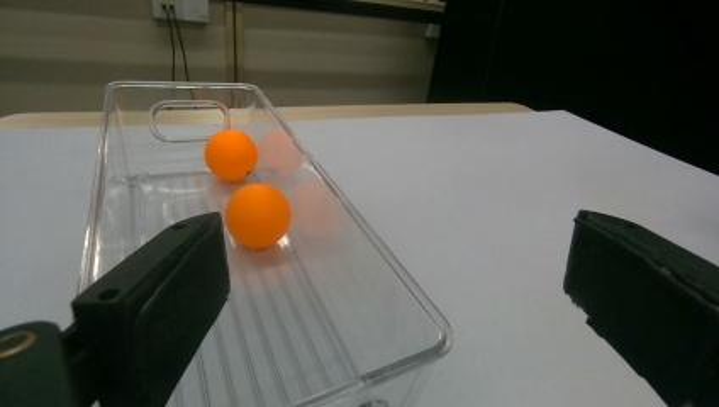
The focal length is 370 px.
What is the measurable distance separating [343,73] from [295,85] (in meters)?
0.223

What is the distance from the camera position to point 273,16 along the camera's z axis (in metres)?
1.370

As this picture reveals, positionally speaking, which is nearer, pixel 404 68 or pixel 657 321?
pixel 657 321

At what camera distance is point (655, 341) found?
6.6cm

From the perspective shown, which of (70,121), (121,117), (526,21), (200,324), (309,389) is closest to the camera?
(200,324)

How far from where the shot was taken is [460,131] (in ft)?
1.589

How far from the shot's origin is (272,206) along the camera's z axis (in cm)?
21.5

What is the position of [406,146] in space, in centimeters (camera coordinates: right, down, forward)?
(5.4, -6.3, 41.3)

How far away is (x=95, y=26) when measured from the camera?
1137 mm

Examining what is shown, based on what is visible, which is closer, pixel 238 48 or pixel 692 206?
pixel 692 206

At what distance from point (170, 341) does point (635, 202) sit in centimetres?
46.0

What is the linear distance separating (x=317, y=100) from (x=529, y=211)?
1.419 meters

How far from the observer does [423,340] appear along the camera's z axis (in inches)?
4.85

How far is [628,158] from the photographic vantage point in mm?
499

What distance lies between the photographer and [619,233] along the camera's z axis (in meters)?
0.076

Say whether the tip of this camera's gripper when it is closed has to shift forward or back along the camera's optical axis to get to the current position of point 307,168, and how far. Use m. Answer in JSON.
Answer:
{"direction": "forward", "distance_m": 0.089}

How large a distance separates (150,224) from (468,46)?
1.338m

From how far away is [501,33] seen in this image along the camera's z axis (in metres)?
1.226

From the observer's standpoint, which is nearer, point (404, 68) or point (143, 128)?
point (143, 128)

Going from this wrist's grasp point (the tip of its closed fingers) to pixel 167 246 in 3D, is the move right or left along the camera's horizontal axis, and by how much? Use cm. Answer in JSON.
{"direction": "left", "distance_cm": 4.9}

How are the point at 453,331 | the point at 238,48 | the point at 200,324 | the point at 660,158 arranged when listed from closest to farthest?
the point at 200,324, the point at 453,331, the point at 660,158, the point at 238,48

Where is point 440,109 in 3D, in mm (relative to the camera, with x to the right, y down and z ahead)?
(138, -157, 618)

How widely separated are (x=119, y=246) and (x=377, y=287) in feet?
0.549

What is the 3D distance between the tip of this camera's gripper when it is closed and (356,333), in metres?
0.103

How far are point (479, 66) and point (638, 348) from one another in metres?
1.397

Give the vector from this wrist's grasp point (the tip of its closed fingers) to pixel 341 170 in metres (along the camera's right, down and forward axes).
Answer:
(-0.026, -0.037, 0.230)

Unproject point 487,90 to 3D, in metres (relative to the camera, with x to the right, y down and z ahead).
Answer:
(0.468, -0.405, 1.321)
